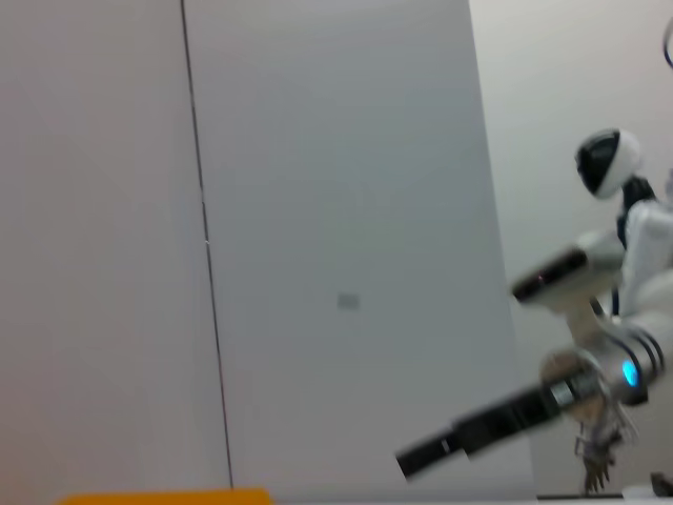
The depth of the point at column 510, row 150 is 1.765 meters.
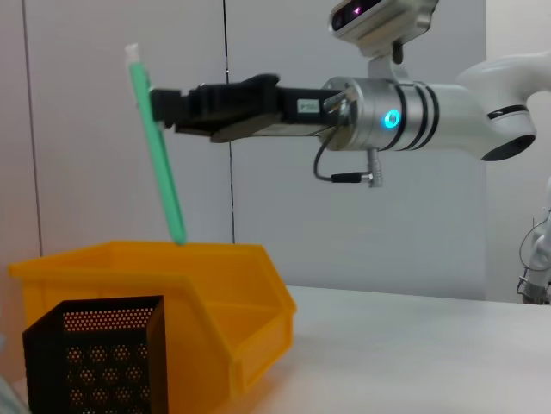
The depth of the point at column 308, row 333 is 0.613 meters.
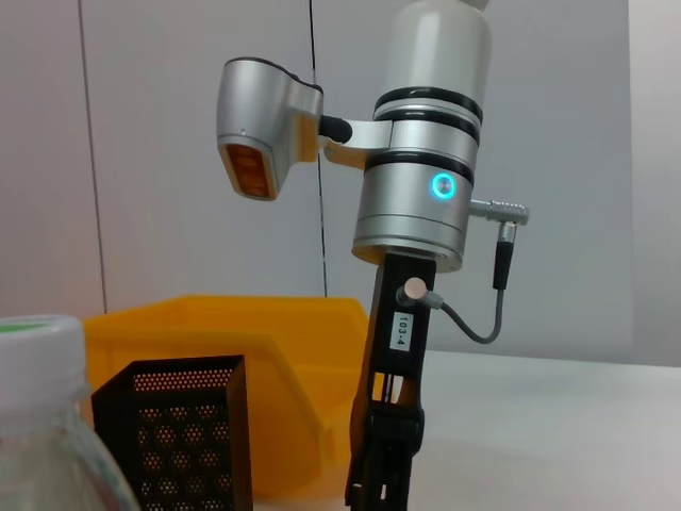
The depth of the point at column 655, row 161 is 2.030 meters.
